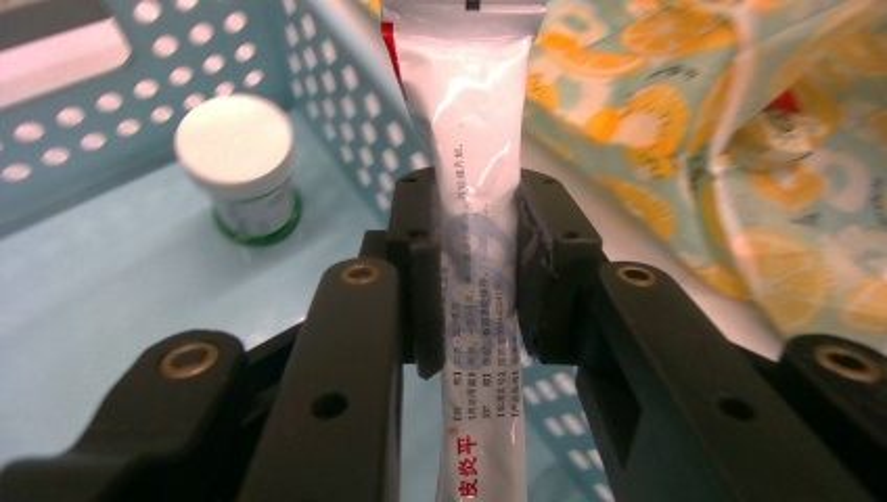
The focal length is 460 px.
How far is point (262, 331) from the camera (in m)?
0.193
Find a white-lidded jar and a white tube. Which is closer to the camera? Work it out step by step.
White-lidded jar: at (235, 157), depth ≈ 16.2 cm
White tube: at (478, 116), depth ≈ 9.1 cm
Depths: 9.1 < 16.2
Closer: white tube
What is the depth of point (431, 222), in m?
0.087
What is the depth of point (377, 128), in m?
0.173
